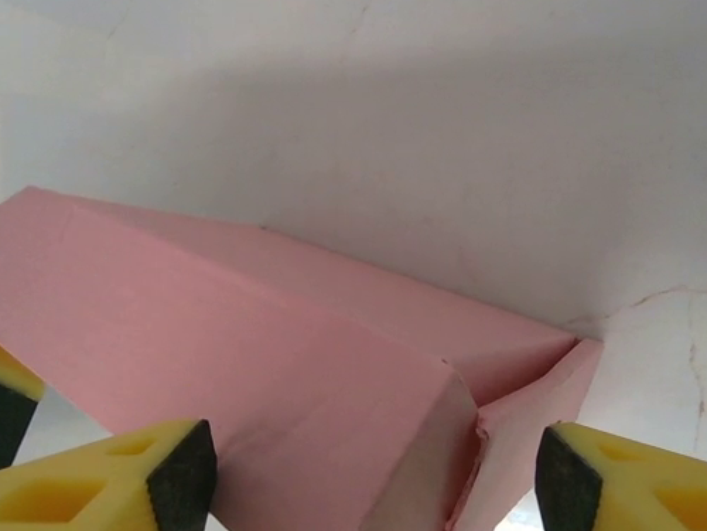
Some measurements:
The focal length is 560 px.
**Please give the horizontal and the vertical move that line up the jaws with the paper box @ column 202, row 336. Roughly is fine.**
4 cm to the left, 0 cm up

**Measured only along the gripper's pointing direction, how far away from the fingertips is the paper box @ column 202, row 336? Roughly is fine.**
3 cm

